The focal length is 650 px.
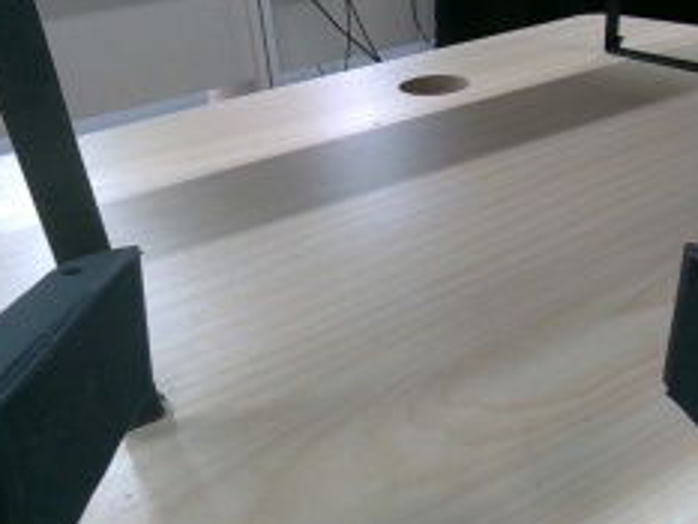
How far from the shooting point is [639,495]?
5.42 inches

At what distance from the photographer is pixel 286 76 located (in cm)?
157.0

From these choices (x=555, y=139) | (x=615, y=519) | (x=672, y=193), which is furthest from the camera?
(x=555, y=139)

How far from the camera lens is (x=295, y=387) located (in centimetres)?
17.6

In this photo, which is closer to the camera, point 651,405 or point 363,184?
point 651,405

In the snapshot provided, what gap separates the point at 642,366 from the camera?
0.17 meters

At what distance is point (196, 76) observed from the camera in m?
1.44

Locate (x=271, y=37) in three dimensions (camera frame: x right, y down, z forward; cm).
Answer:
(-18.0, -52.0, 148.4)

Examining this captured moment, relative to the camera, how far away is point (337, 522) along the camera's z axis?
0.14 meters

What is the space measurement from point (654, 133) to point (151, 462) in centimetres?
26.0

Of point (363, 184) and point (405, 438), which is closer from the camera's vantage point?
point (405, 438)

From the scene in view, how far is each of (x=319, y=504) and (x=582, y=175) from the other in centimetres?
18.4

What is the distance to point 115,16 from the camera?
130.7cm

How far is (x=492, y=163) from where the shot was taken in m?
0.29

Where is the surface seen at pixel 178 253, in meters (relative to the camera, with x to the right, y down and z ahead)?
(-0.063, -0.003, 0.243)

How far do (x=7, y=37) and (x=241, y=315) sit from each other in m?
0.11

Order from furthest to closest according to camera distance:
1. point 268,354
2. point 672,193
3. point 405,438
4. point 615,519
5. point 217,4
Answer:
1. point 217,4
2. point 672,193
3. point 268,354
4. point 405,438
5. point 615,519

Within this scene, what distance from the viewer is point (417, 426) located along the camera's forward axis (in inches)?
6.30

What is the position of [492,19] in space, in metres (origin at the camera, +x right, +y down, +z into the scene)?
(0.313, -0.528, 1.388)

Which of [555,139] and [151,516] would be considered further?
[555,139]

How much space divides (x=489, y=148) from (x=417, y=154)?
34 mm

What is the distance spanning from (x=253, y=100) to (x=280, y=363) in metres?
0.24

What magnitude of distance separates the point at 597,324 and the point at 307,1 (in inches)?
58.37
